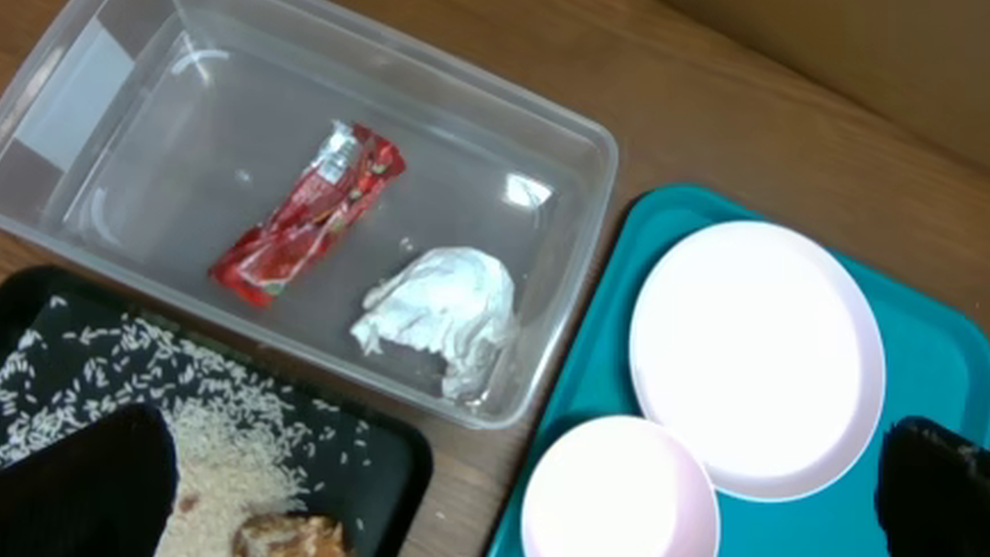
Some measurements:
Tell me the along-axis distance from the gripper's tips to the black tray at pixel x=368, y=464. Answer in mm. A rough figure will do. Say it as you would aloud.
two hundred sixty-six millimetres
What's the distance between the gripper's fingertips and the red wrapper at pixel x=356, y=163? Answer in mm. A rough figure will do. Say it as you would aloud.
four hundred five millimetres
does the gripper need to shift left to line up with the black tray at pixel x=368, y=464
yes
